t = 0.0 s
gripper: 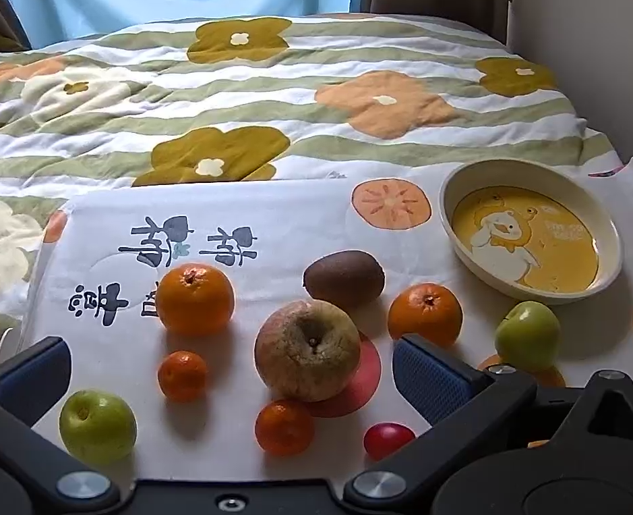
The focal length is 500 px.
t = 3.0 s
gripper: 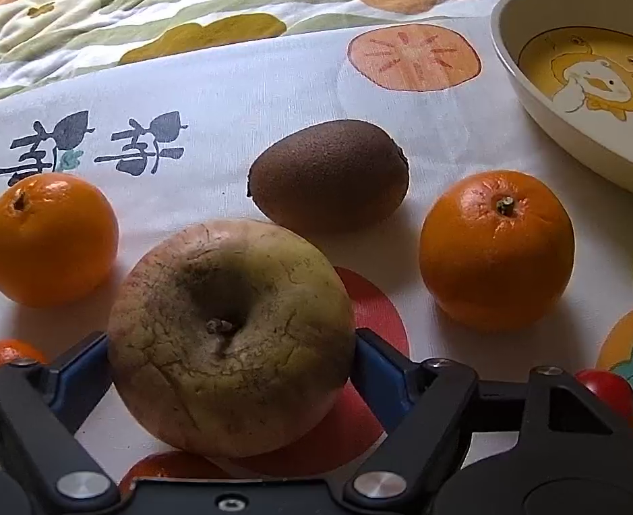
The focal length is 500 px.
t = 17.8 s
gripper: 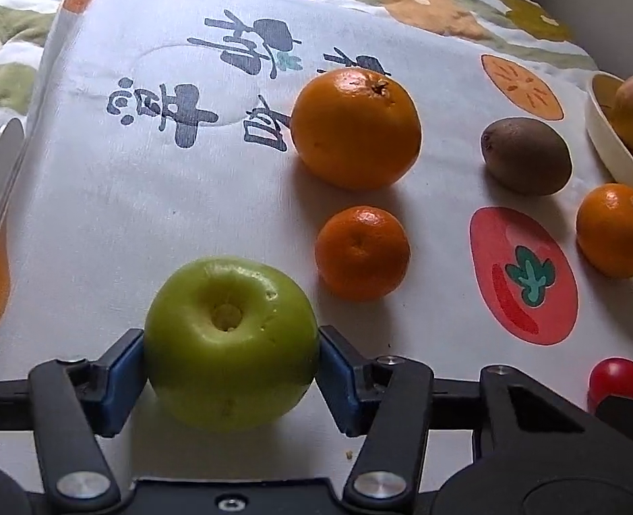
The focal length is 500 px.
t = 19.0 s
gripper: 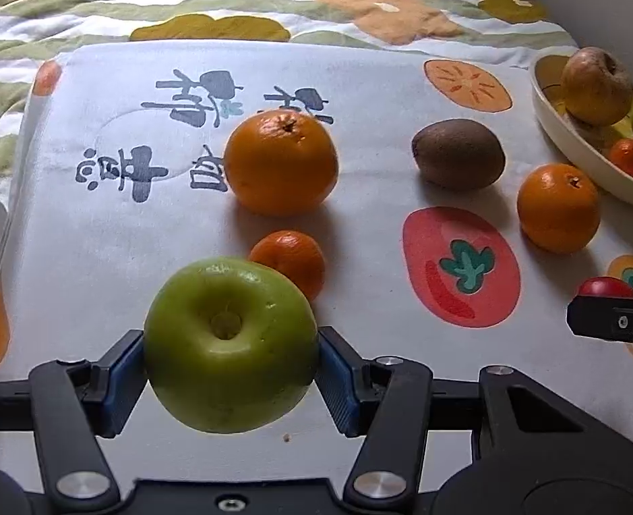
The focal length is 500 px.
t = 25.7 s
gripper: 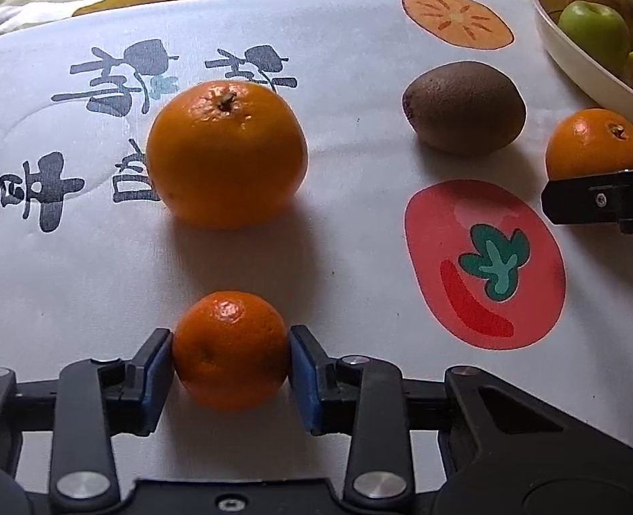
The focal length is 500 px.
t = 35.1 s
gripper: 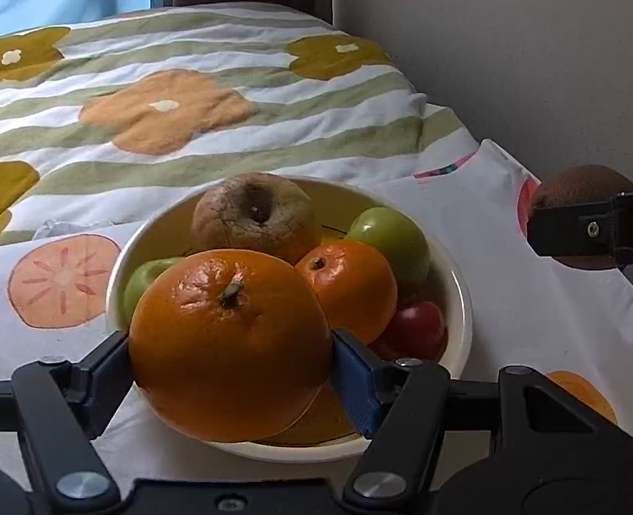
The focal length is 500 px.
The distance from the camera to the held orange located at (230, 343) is 12.1 cm.
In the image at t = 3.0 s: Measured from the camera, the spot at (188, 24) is 70.7 cm away.
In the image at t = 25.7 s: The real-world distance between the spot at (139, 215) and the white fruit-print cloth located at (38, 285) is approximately 5.2 cm.
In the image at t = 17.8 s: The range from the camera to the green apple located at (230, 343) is 12.3 cm.
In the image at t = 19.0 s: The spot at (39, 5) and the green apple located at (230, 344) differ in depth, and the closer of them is the green apple located at (230, 344).
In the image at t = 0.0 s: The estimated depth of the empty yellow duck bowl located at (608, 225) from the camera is 46.4 cm.
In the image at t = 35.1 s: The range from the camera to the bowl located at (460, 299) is 28.0 cm.
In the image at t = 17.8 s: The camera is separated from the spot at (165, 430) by 15.3 cm.
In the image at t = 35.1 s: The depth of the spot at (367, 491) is 6.5 cm.
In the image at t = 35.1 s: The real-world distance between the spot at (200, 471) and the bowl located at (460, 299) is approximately 16.8 cm.
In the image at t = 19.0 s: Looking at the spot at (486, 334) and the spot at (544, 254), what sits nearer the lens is the spot at (486, 334).
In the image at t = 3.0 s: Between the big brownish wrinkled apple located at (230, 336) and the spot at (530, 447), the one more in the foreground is the spot at (530, 447).
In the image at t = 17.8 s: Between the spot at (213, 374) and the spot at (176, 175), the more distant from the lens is the spot at (176, 175).
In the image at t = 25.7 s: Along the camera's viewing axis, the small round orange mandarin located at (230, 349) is 13.3 cm out.
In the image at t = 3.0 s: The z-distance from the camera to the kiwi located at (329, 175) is 19.6 cm.
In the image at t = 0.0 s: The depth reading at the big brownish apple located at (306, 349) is 32.4 cm.
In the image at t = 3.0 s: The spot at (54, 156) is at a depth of 26.7 cm.
